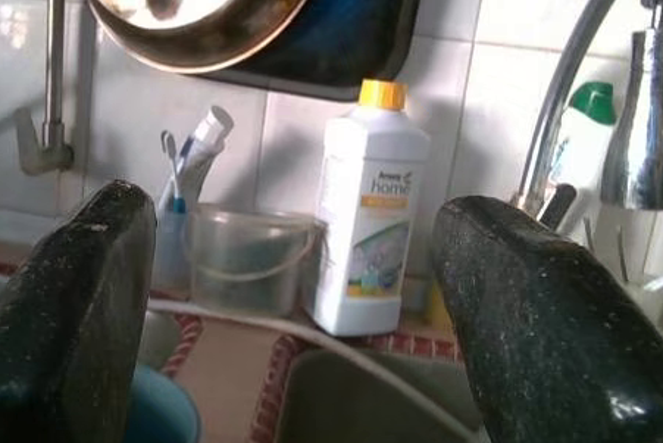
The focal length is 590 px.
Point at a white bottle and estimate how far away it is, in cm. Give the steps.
Pixel: (377, 149)
Edges: (354, 334), (383, 82)
Apparent size = √((383 - 354)² + (334 - 82)²) = 254 px
Physical size ≈ 22.6 cm
Depth = focal length · physical size / apparent size = 590 · 22.6 / 254 = 52.5 cm
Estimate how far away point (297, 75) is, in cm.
56.4
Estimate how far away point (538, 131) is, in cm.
54.0
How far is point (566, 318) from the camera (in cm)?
6.4
